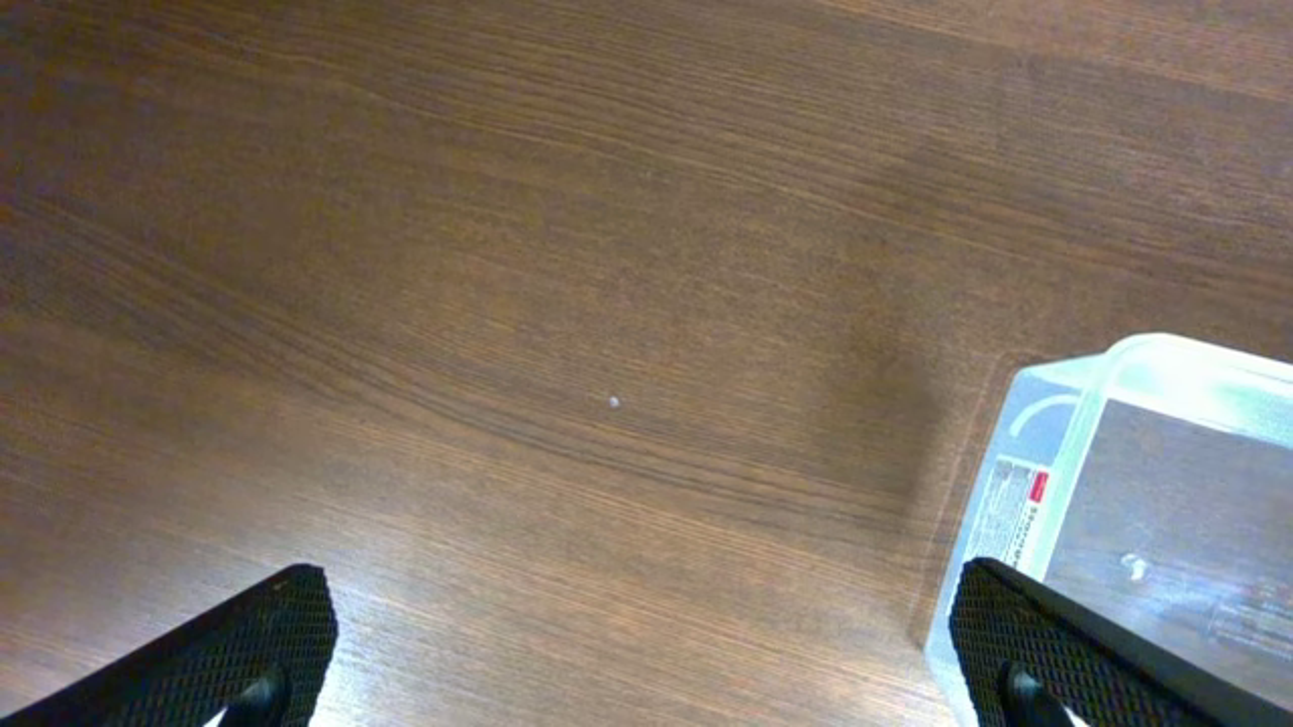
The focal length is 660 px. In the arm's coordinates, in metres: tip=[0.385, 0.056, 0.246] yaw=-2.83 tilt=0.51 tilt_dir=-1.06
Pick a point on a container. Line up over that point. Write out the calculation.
Container: at (1128, 503)
Spot straight below the gripper: (697, 448)
Offset right in the image ≈ 0.217 m
Offset up in the image ≈ -0.024 m
Image right, in the arm's axes = (cos(yaw), sin(yaw)) = (cos(-2.83), sin(-2.83)) = (-0.952, -0.307)
Image up, in the arm's axes = (-sin(yaw), cos(yaw)) = (0.307, -0.952)
Move = offset right × image right + offset up × image up = 0.217 × (-0.952, -0.307) + (-0.024) × (0.307, -0.952) = (-0.214, -0.044) m
New position = tip + move = (0.385, 0.056) + (-0.214, -0.044) = (0.171, 0.012) m
Length of the move = √((-0.214)² + (-0.044)²) = 0.218 m
Lined up already (within 0.02 m)? 0.218 ≥ 0.02, so no
